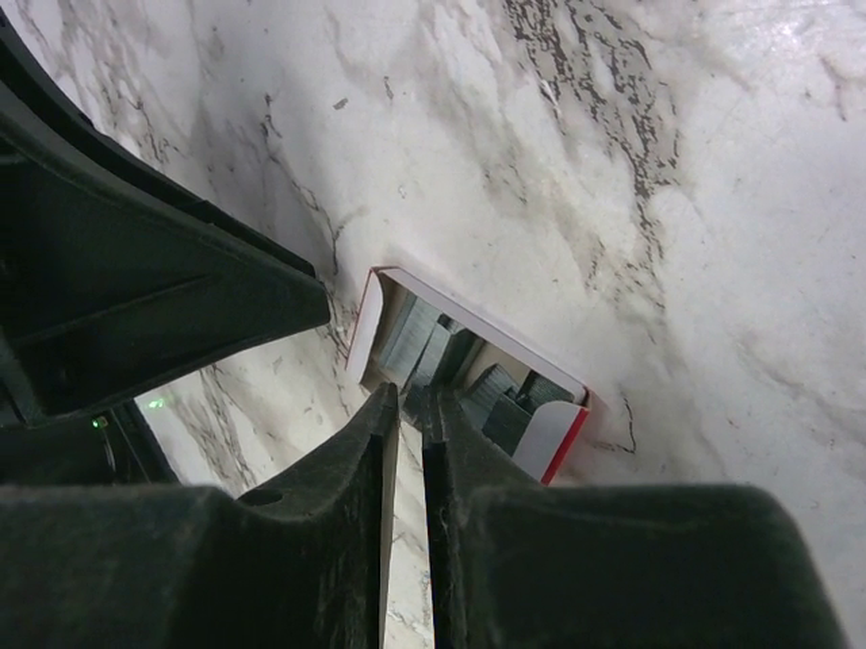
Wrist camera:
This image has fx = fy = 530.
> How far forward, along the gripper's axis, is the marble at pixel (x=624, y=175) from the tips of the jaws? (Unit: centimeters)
1.7 cm.
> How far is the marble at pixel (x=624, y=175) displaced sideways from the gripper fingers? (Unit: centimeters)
Right: 4.8 cm.
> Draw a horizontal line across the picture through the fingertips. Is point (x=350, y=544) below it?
Yes.
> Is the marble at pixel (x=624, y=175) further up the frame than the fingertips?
Yes.
